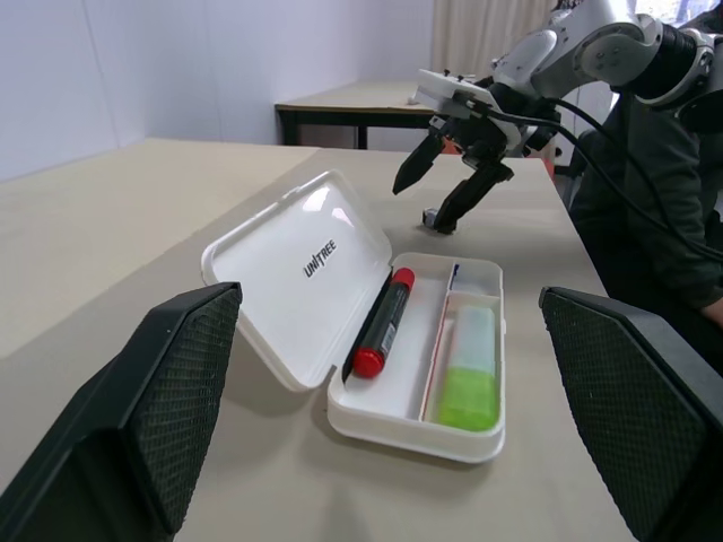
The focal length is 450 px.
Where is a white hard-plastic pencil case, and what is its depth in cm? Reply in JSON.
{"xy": [310, 288], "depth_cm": 27.3}
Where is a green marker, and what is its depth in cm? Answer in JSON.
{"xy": [470, 405], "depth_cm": 22.2}
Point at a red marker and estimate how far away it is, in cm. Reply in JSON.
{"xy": [369, 358], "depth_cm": 25.4}
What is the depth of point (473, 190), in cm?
41.3
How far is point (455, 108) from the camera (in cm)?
38.1
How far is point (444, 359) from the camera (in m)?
0.28
